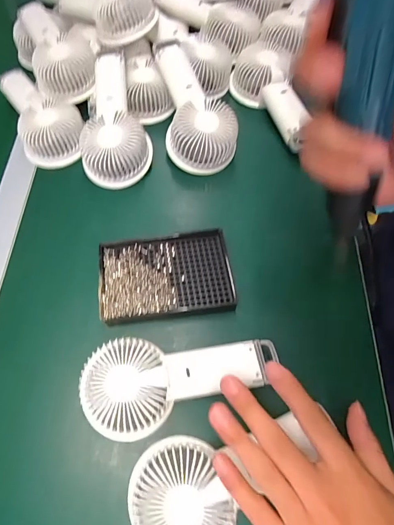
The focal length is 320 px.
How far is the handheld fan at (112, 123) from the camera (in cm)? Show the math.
Edges: (96, 59), (138, 182)
Actual span ≈ 16.6 cm
Span in the image = sqrt((138 - 96)^2 + (182 - 59)^2) = 130 px
Distance = focal length * actual span / span in the image = 320 * 16.6 / 130 = 40.9 cm
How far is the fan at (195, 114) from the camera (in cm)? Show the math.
Edges: (179, 44), (195, 175)
Actual span ≈ 17.4 cm
Span in the image = sqrt((195 - 179)^2 + (175 - 44)^2) = 132 px
Distance = focal length * actual span / span in the image = 320 * 17.4 / 132 = 42.2 cm
